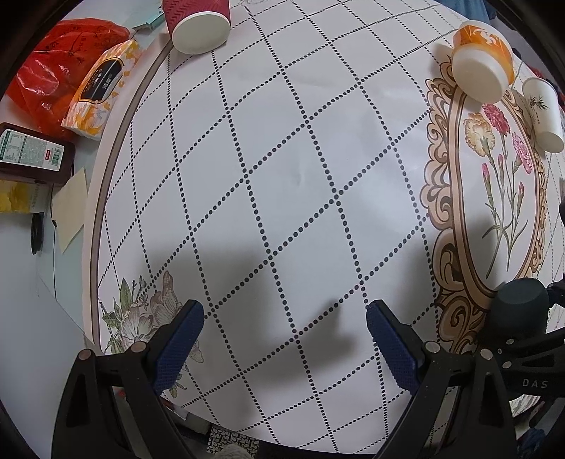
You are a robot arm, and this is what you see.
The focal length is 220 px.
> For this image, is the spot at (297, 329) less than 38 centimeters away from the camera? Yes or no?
yes
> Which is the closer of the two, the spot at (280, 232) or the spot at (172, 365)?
the spot at (172, 365)
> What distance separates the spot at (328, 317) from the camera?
about 14.8 centimeters
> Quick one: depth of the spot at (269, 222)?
about 15.3 centimeters
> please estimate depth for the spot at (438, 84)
about 12.7 centimeters
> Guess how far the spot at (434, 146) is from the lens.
about 13.2 centimeters
